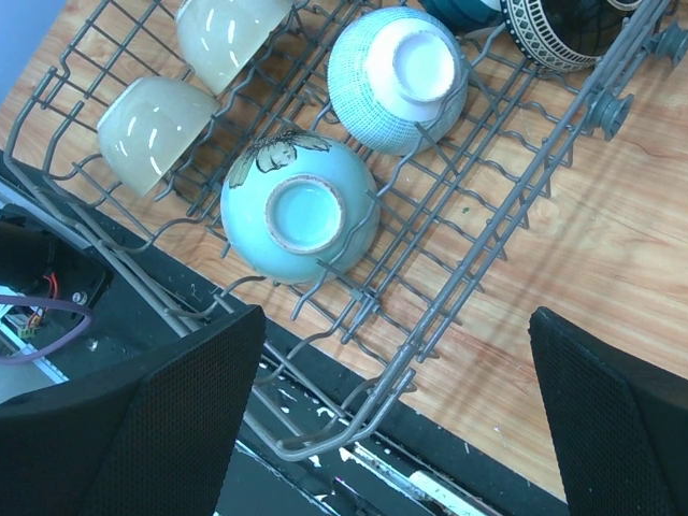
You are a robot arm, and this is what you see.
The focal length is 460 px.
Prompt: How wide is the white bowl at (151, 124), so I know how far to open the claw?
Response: Roughly 9.7 cm

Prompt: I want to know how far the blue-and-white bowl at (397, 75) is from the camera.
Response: Roughly 31.1 cm

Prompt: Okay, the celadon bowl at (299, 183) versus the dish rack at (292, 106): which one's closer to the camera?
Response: The celadon bowl

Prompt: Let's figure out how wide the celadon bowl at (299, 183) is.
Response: Roughly 11.0 cm

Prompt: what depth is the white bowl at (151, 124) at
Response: Roughly 38.1 cm

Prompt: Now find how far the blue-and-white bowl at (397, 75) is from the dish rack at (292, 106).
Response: Roughly 17.9 cm

